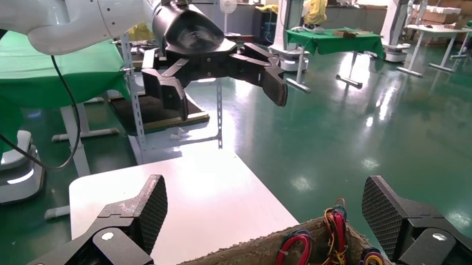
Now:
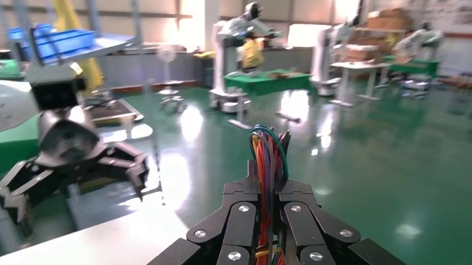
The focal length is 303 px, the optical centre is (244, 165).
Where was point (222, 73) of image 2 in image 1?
[283, 27]
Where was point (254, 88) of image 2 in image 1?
[317, 46]
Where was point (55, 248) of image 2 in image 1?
[124, 176]
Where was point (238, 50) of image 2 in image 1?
[304, 3]
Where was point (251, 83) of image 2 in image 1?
[315, 39]
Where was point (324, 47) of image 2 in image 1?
[398, 7]
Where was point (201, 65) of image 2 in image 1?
[261, 19]
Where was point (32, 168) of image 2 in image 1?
[159, 58]
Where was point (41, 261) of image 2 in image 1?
[112, 186]
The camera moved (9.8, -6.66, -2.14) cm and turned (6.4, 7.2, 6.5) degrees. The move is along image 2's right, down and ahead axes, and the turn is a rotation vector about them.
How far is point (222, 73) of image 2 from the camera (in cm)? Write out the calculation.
In image 1: (283, 27)
Lens distortion: small
Without the rotation = (283, 27) rotated by (-6.4, -7.2, -6.5) degrees = (231, 65)
Shift in x = 231 − 222 = 9 px, too small to triangulate
Depth by eye ≈ 279.7 cm
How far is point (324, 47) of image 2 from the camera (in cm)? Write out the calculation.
In image 1: (398, 7)
Lens distortion: small
Without the rotation = (398, 7) rotated by (-6.4, -7.2, -6.5) degrees = (332, 42)
Shift in x = 332 − 324 = 8 px, too small to triangulate
Depth by eye ≈ 304.7 cm
